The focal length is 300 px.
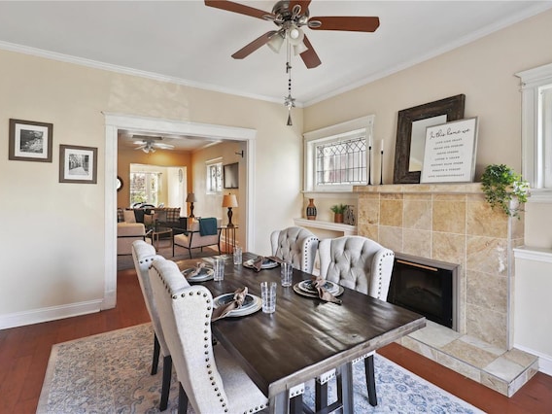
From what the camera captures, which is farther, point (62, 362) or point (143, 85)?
point (143, 85)

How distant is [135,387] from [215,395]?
1.29 m

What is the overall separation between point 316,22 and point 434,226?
6.87ft

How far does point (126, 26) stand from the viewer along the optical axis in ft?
8.60

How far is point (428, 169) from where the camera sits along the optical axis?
3.01m

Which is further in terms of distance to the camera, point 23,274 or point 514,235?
point 23,274

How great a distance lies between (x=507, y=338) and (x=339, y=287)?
1.65 m

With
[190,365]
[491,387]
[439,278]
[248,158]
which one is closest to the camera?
[190,365]

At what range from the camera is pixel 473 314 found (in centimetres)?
260

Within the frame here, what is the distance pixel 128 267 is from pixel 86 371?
10.9 ft

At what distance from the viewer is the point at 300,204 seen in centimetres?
498

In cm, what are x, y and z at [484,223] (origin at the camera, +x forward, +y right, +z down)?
(252, 176, 14)

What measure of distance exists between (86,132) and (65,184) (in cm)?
61

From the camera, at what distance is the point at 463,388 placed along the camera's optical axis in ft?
6.92

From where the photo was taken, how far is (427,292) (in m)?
2.99

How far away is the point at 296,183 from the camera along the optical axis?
4.92m

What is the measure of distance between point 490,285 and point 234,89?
3.72 meters

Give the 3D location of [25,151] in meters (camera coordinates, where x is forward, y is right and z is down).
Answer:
(2.99, -2.55, -0.57)

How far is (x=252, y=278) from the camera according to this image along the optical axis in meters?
2.09

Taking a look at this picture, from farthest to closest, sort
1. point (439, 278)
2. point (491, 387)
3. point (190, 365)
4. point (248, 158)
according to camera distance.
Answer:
point (248, 158) → point (439, 278) → point (491, 387) → point (190, 365)

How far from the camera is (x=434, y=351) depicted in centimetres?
245

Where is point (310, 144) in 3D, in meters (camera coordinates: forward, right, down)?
(4.83, 0.56, -1.02)
